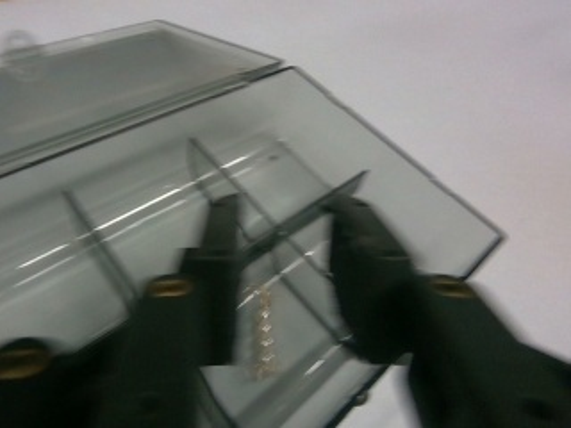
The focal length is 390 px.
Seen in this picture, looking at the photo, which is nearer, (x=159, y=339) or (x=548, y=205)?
(x=159, y=339)

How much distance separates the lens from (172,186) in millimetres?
183

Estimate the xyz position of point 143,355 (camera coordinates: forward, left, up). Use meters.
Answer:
(0.056, 0.021, -0.021)

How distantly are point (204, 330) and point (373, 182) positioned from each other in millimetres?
169

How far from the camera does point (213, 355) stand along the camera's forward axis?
0.080 metres

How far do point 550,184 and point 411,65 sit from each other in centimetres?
13.0

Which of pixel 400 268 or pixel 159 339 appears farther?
pixel 400 268

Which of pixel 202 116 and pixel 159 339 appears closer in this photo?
pixel 159 339

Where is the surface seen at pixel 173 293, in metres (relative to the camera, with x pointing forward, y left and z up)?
(0.070, 0.021, -0.015)

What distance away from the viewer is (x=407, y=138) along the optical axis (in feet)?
0.836

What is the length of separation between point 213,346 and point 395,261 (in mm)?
41

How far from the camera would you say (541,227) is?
9.32 inches

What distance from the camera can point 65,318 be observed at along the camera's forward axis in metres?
0.136

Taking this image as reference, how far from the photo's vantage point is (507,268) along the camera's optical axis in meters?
0.210

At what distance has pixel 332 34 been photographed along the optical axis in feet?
1.016

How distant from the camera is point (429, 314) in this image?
0.223 ft

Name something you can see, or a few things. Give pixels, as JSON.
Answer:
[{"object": "thin beaded chain", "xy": [261, 330]}]
